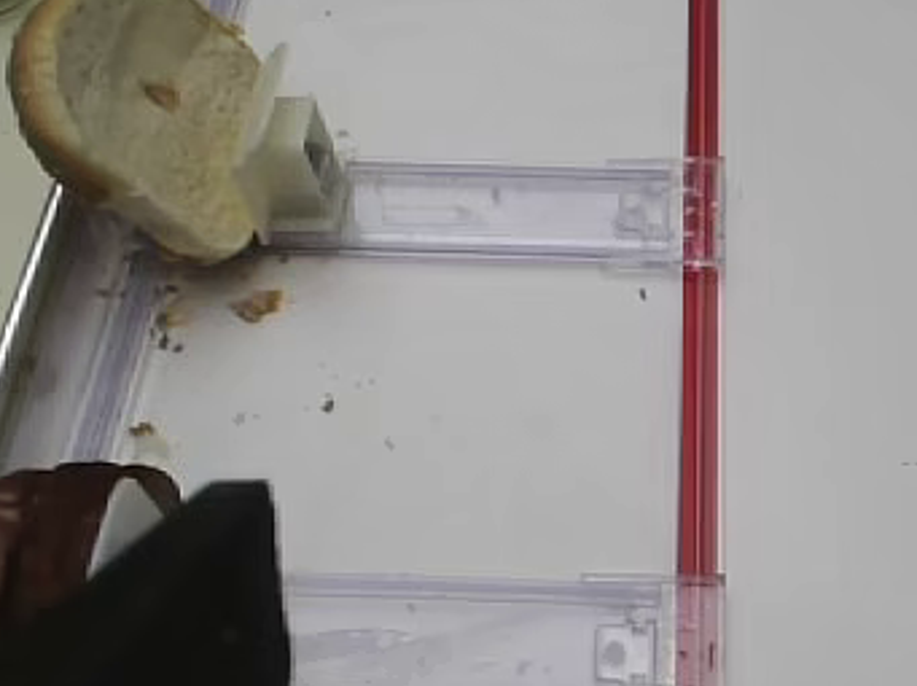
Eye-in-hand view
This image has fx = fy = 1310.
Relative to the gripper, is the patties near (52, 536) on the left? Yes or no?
Yes.
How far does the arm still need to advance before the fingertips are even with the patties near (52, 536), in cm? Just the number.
14.4
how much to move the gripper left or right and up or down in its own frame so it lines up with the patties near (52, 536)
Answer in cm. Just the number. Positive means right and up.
(-12.8, -9.4)
